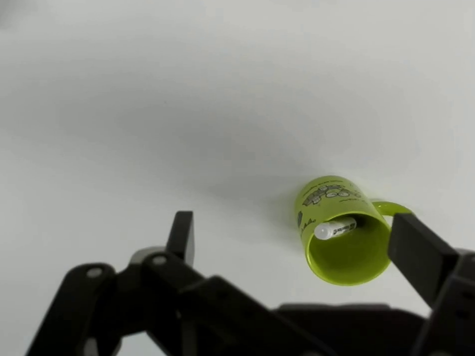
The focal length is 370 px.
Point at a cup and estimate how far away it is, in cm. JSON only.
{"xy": [346, 258], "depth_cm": 39.5}
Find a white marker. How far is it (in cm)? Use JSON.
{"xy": [335, 228], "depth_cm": 33.8}
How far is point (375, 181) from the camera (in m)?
0.426
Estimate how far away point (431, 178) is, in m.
0.421
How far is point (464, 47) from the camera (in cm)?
36.8
